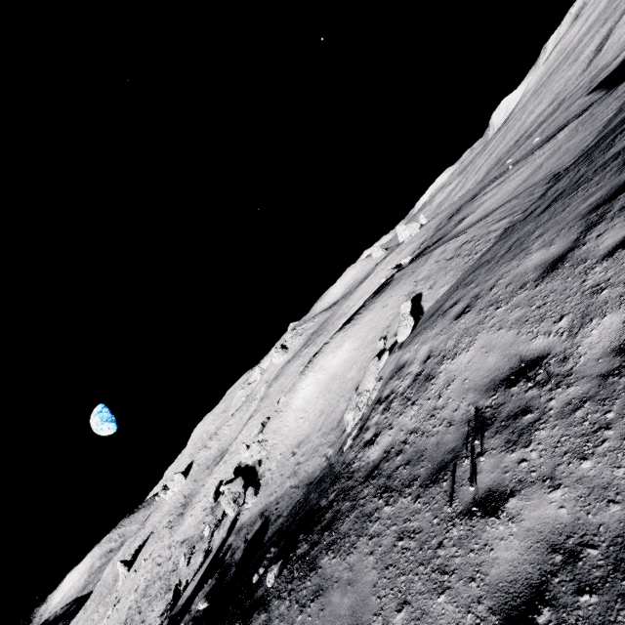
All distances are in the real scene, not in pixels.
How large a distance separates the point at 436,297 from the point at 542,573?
9870mm

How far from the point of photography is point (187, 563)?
1686cm

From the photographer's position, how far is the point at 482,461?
3.93m

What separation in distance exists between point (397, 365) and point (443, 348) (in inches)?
75.9

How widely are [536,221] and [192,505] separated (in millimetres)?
48988

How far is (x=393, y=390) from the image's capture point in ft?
26.1

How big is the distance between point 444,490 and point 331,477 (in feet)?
16.9

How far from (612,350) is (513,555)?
7.92 feet

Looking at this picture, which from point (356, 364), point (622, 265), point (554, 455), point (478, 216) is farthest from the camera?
point (478, 216)

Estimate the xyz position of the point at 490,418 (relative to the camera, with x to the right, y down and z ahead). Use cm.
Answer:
(251, 149, 440)

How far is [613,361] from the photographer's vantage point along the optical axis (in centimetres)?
334

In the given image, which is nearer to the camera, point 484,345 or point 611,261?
point 611,261

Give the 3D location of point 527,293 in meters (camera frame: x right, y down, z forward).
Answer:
(3.87, -0.34, 5.62)

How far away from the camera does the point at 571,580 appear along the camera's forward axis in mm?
2281

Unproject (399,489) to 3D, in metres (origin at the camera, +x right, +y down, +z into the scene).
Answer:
(1.41, 2.87, 5.06)

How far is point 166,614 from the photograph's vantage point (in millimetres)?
14195

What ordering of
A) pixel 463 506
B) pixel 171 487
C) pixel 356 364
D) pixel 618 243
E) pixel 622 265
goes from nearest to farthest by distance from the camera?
1. pixel 463 506
2. pixel 622 265
3. pixel 618 243
4. pixel 356 364
5. pixel 171 487

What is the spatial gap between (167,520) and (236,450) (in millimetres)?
21730

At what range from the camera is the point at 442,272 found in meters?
12.3

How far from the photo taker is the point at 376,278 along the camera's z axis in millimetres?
33000

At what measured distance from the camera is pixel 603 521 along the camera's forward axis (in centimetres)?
238

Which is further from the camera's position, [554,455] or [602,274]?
[602,274]

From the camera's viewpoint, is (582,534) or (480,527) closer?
(582,534)
